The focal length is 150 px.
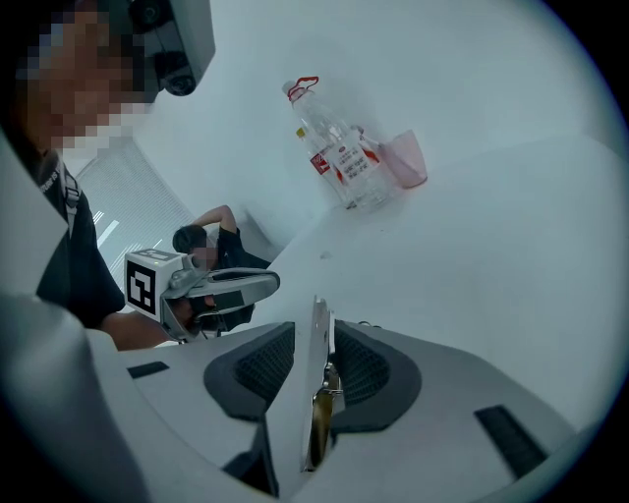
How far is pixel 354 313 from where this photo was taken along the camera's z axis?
0.149m

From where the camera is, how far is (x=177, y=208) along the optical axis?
0.912m

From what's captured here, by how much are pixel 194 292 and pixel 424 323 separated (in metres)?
0.225

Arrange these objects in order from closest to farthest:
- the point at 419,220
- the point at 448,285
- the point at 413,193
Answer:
the point at 448,285
the point at 419,220
the point at 413,193

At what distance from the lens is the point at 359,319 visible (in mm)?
139

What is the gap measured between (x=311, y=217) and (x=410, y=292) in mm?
506

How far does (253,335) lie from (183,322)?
0.143m

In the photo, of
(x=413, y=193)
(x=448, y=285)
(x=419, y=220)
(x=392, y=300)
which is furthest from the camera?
(x=413, y=193)

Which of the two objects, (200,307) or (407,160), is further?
(407,160)

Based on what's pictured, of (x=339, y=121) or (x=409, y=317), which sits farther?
(x=339, y=121)

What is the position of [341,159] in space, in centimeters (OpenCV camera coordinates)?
(5.1, -16.1, 24.1)

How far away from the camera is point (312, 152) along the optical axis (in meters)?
0.331

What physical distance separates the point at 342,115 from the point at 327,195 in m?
0.250

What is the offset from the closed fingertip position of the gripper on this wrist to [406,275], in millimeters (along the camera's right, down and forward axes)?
(105, -25, 33)

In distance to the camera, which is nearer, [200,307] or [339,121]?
[200,307]

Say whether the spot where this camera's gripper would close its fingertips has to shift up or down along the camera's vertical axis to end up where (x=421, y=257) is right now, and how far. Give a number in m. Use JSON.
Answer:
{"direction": "up", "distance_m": 0.043}

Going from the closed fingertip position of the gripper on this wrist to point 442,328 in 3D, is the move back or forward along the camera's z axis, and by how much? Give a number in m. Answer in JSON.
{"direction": "back", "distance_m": 0.026}

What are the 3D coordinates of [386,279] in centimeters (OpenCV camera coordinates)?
(8.3, 3.4, 15.5)

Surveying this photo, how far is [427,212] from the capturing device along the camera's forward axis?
0.175 m

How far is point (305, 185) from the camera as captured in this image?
1.597 ft

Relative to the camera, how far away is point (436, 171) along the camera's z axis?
0.216 m

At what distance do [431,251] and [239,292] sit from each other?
215 mm

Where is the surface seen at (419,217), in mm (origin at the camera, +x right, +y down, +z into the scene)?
(149, -44, 181)

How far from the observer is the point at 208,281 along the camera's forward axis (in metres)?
0.164

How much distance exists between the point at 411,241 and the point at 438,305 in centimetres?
9.2

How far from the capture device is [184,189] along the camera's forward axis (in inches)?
36.28

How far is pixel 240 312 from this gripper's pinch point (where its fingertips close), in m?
0.128
